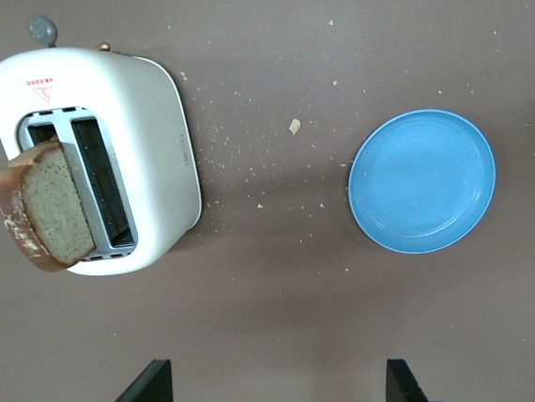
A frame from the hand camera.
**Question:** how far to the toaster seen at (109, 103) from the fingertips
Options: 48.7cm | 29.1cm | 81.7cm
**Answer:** 29.1cm

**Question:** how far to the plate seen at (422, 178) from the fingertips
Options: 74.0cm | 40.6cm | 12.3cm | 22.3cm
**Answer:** 40.6cm

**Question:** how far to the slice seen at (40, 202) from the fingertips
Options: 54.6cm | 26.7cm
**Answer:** 26.7cm

